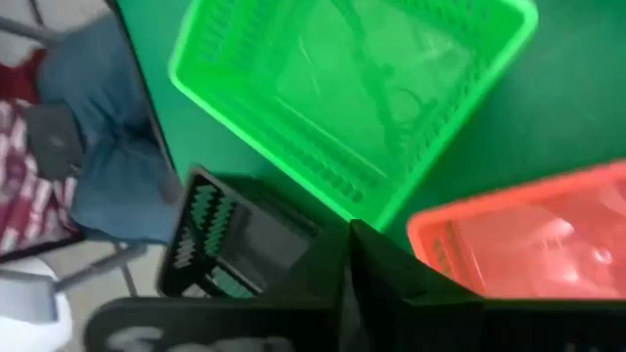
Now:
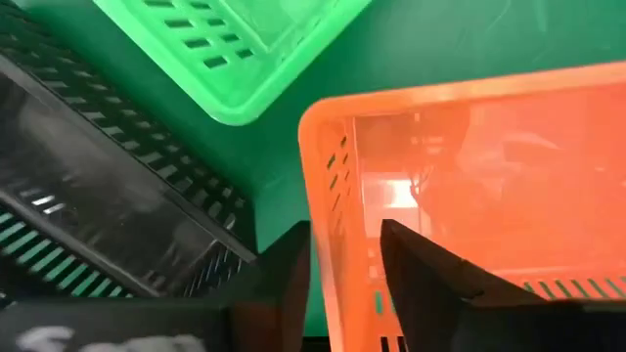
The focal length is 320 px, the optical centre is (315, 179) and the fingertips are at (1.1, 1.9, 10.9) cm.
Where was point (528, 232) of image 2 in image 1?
out of view
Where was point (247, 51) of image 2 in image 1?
[375, 181]
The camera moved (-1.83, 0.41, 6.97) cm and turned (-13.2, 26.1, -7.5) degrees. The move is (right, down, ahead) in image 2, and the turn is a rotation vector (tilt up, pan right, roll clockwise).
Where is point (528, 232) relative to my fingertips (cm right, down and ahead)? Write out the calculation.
Same point in image 1: out of view, so can't triangulate
Depth by eye ≈ 14.5 cm
Right of the camera = (x - centre x) × depth / focal length = (528 - 315) × 14.5 / 320 = 9.7 cm
Down from the camera = (y - centre y) × depth / focal length = (232 - 179) × 14.5 / 320 = 2.4 cm
From the fingertips = (right, down, depth) - fingertips = (9.7, 2.4, 14.5) - (1.1, 1.9, 10.9) = (8.6, 0.5, 3.6) cm
Would closing now pinch that exact spot? no
